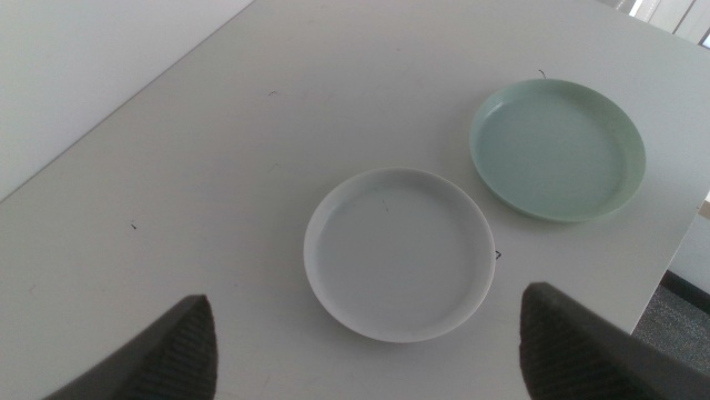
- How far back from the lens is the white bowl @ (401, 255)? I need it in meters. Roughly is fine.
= 0.52
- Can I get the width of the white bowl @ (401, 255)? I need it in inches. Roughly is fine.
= 7
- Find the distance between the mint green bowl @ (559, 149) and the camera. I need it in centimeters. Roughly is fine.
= 57
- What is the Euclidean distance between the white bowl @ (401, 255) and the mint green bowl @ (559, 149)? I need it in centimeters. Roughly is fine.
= 22
